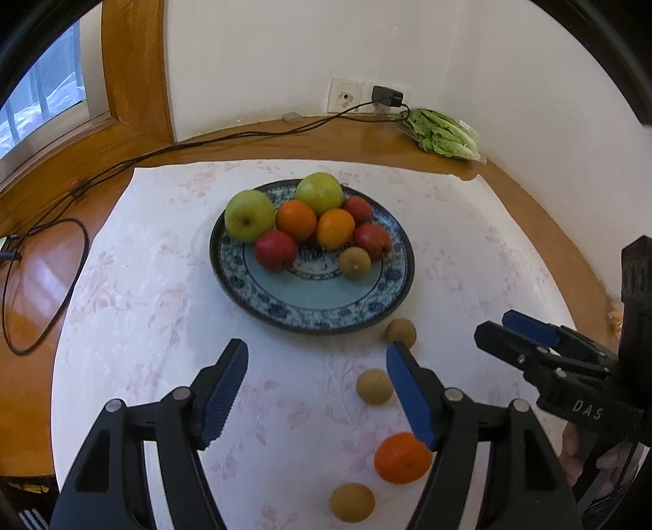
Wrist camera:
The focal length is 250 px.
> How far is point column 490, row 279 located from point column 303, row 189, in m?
0.225
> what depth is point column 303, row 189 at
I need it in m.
0.213
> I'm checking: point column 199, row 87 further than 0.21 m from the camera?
Yes.
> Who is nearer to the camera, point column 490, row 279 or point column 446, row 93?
point column 490, row 279
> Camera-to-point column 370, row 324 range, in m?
0.166
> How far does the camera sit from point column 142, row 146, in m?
0.299
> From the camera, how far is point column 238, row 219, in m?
0.183
